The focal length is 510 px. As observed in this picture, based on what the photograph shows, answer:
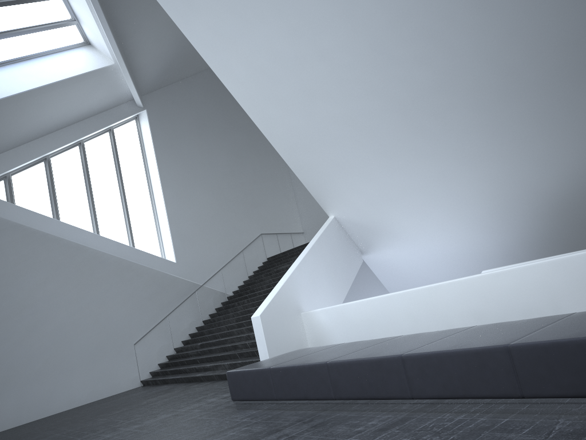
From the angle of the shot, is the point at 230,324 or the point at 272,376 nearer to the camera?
the point at 272,376

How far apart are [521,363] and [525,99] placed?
6090mm

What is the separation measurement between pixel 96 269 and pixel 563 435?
46.6 feet

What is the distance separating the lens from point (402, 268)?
56.0 feet

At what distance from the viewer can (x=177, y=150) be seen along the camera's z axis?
64.4 feet

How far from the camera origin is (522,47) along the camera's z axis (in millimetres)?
7957

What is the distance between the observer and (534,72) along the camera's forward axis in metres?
8.24

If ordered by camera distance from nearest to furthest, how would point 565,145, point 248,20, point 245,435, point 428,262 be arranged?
1. point 245,435
2. point 565,145
3. point 248,20
4. point 428,262

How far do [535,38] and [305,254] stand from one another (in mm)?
7497

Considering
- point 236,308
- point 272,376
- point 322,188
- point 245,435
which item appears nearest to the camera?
point 245,435

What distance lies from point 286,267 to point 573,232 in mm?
9624

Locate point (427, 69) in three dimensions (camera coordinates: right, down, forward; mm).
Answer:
(2436, -2726, 9173)

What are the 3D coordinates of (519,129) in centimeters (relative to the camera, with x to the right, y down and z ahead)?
(422, -168, 944)

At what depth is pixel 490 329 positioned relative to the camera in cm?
538

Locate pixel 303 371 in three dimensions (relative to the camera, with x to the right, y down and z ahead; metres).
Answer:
(0.13, 1.86, 6.24)

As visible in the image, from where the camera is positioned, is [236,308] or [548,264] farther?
[236,308]

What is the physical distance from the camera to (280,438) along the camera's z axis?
5.24 metres

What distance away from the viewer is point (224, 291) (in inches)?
767

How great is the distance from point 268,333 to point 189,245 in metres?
8.88

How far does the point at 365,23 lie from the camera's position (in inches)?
351

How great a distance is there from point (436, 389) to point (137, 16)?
46.5 ft

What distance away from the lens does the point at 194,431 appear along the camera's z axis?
262 inches

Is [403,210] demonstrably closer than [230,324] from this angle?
Yes
